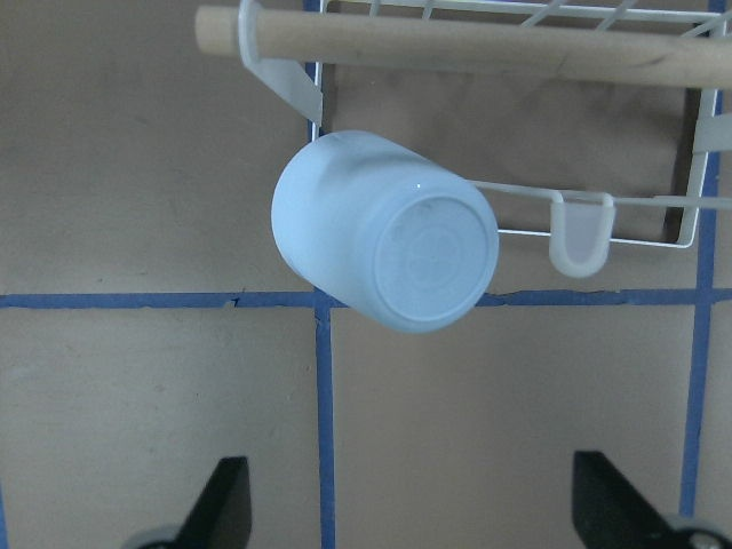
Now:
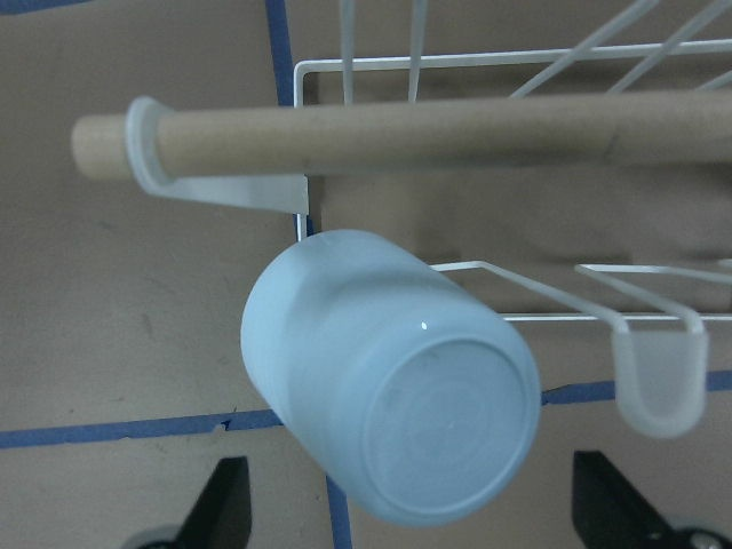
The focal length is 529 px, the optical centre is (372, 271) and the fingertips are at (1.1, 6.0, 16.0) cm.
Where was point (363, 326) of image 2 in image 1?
[379, 184]
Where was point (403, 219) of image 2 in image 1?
[401, 136]
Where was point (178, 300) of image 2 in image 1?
[202, 191]
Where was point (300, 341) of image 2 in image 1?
[328, 198]
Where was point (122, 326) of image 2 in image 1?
[150, 210]
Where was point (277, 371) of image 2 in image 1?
[307, 222]
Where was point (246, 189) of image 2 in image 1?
[289, 87]
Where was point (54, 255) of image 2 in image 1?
[93, 142]
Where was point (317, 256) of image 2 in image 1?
[340, 144]
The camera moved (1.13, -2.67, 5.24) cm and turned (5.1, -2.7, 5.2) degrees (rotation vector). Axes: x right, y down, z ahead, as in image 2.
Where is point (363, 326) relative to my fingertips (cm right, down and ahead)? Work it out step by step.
Match in image 1: (379, 184)
Lens distortion: small
Corrected for the turn = (379, 184) rotated by (-5.1, 2.7, -5.2) degrees = (398, 230)
Parallax in y = 230 - 326 = -96 px
Pixels from centre = 230 - 271 = -41 px
Depth = (focal length * move down - pixels from centre * move ahead) / parallax = (529 * (-2.67) - (-41) * 5.24) / (-96) = (-1412.43 - (-214.84)) / (-96) = -1197.59 / (-96) = 12.5 cm
Right of the camera = (x - centre x) * depth / focal length = (363 - 372) * 12.5 / 529 = -0.2 cm
Down from the camera = (y - centre y) * depth / focal length = (326 - 271) * 12.5 / 529 = 1.3 cm
From the fingertips = (right, down, depth) - fingertips = (-0.2, 1.3, 12.5) - (1.1, 6.0, 16.0) = (-1.3, -4.7, -3.5) cm
Between the fingers? no
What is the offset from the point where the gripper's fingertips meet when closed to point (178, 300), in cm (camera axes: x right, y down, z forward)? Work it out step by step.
Match in image 1: (202, 191)
Lens distortion: small
Corrected for the turn = (202, 191) rotated by (-5.1, 2.7, -5.2) degrees = (226, 254)
Parallax in x = 226 - 178 = 48 px
Pixels from centre = 226 - 372 = -146 px
Depth = (focal length * move right - pixels from centre * move ahead) / parallax = (529 * 1.13 - (-146) * 5.24) / 48 = (597.77 - (-765.04)) / 48 = 1362.81 / 48 = 28.4 cm
Right of the camera = (x - centre x) * depth / focal length = (178 - 372) * 28.4 / 529 = -10.4 cm
Down from the camera = (y - centre y) * depth / focal length = (300 - 271) * 28.4 / 529 = 1.6 cm
From the fingertips = (right, down, depth) - fingertips = (-10.4, 1.6, 28.4) - (1.1, 6.0, 16.0) = (-11.5, -4.4, 12.4) cm
Between the fingers? no
